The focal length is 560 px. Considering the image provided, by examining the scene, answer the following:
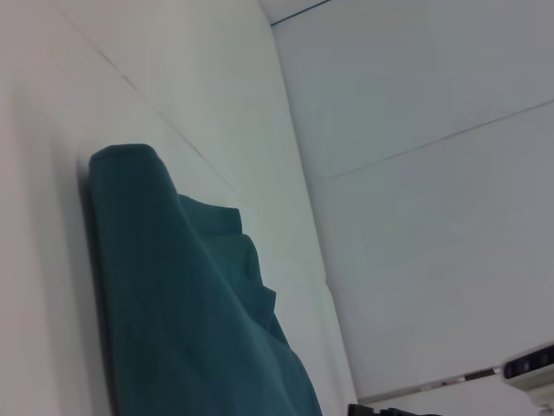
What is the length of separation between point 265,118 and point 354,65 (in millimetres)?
307

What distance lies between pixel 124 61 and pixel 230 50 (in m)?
0.36

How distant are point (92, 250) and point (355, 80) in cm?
83.8

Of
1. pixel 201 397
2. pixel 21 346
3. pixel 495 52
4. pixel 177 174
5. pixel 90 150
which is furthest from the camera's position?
pixel 495 52

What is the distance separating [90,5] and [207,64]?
9.61 inches

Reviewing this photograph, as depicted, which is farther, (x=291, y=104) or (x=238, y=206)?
(x=291, y=104)

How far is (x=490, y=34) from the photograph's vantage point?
3.310ft

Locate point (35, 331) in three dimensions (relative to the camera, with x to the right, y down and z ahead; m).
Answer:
(-0.106, 0.054, 0.244)

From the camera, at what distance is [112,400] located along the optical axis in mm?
280

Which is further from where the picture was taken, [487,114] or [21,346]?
[487,114]

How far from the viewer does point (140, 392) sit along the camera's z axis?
0.28 metres

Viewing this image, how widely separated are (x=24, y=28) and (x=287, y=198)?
537mm

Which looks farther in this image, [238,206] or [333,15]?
[333,15]

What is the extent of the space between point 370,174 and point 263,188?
1.089ft

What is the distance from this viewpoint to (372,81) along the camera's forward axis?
104.7 cm

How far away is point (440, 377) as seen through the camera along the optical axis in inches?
31.54

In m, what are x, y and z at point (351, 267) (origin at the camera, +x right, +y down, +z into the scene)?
(0.122, 0.098, 0.916)

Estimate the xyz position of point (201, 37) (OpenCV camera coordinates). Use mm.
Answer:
(-88, -198, 652)

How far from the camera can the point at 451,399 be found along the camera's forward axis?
76.6 centimetres

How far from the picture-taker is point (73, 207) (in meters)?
0.30

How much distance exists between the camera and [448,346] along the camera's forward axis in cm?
80.7

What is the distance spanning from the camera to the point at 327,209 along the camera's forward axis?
976mm

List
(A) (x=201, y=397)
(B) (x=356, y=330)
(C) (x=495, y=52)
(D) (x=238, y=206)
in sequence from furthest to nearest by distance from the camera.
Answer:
(C) (x=495, y=52) > (B) (x=356, y=330) > (D) (x=238, y=206) > (A) (x=201, y=397)
